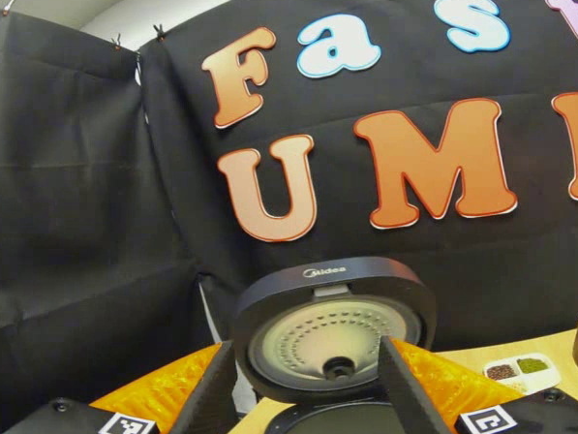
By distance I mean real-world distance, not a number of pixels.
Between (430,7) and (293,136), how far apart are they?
595 millimetres

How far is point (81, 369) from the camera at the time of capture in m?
0.53

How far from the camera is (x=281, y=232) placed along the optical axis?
874mm

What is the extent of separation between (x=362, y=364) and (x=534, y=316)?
0.58m

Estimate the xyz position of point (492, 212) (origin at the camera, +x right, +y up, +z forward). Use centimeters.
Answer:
(46.2, 1.0, 59.6)

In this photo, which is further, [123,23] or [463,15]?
[123,23]

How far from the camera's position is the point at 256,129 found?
869mm

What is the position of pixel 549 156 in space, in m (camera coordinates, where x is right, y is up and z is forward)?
(0.603, 0.157, 0.516)

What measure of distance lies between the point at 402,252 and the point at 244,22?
3.200ft

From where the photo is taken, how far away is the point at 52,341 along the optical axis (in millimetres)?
486

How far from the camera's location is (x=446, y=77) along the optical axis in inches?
23.98

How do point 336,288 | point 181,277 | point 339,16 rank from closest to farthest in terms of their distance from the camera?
point 336,288, point 339,16, point 181,277

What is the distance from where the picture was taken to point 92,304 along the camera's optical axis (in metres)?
0.63

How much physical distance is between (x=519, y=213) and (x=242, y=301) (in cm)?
64.8

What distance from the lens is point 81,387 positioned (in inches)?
20.11

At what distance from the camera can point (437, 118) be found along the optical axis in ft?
2.06

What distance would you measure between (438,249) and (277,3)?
1007mm

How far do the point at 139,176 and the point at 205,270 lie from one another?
42.6 centimetres

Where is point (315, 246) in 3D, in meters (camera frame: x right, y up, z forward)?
(0.070, -0.091, 0.826)

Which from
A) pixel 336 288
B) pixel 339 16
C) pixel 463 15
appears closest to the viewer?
pixel 336 288

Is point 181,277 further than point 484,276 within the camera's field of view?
Yes

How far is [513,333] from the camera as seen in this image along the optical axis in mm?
599

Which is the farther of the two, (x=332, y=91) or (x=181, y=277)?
(x=181, y=277)
